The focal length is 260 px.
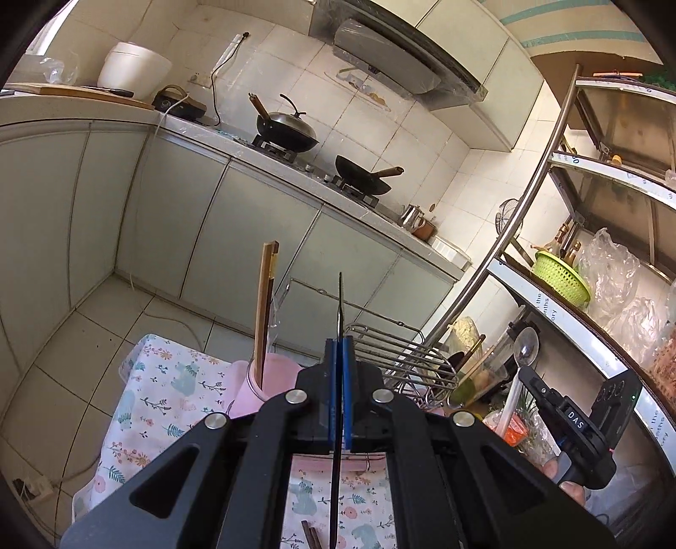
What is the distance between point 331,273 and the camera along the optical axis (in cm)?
108.7

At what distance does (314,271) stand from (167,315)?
27.42 inches

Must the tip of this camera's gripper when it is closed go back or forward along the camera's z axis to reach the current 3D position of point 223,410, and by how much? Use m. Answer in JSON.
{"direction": "forward", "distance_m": 0.187}

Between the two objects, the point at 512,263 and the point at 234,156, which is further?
the point at 234,156

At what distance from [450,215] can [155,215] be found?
1555mm

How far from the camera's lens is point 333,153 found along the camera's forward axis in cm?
137.4

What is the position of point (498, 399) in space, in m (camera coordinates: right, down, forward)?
(0.516, 0.390, 0.658)

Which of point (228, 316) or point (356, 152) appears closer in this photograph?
point (228, 316)

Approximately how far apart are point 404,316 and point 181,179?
1.179 m

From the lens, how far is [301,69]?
110.2 cm

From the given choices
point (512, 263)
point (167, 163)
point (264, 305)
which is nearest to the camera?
point (264, 305)

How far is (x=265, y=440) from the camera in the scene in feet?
0.191

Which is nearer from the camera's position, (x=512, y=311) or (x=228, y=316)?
(x=512, y=311)

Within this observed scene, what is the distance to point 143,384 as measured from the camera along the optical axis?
261 millimetres

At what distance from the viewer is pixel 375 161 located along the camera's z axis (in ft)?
4.714

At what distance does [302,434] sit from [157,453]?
29.7 centimetres

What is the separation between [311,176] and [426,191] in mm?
954

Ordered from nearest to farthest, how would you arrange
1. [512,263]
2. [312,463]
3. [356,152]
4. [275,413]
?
[275,413], [312,463], [512,263], [356,152]

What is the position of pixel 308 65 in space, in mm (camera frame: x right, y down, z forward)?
(-170, -1201, 1097)

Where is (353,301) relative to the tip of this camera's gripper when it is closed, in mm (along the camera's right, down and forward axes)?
(68, 69, 1042)

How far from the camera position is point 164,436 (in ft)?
0.741

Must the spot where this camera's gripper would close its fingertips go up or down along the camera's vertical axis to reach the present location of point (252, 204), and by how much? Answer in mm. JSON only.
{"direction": "up", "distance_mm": 310}

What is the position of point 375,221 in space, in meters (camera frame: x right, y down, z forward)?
(0.146, -0.228, 1.008)

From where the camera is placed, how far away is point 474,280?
0.666m

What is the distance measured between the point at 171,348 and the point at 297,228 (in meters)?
0.706

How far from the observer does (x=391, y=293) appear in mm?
1190

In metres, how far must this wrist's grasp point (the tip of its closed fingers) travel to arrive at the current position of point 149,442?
0.291
